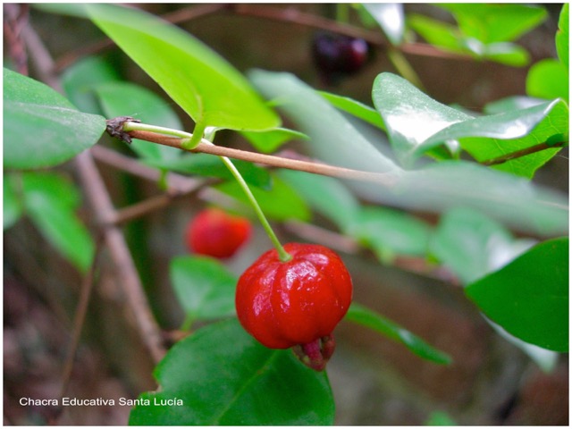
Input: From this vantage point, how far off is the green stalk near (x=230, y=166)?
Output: around 14.1 centimetres
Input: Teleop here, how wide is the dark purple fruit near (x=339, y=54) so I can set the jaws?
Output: around 2.0 centimetres
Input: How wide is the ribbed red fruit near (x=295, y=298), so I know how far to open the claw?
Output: around 2.2 centimetres
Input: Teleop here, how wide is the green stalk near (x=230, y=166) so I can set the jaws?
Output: around 0.1 centimetres
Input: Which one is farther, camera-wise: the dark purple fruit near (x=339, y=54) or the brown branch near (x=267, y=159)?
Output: the dark purple fruit
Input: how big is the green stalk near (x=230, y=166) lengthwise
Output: around 3.6 centimetres
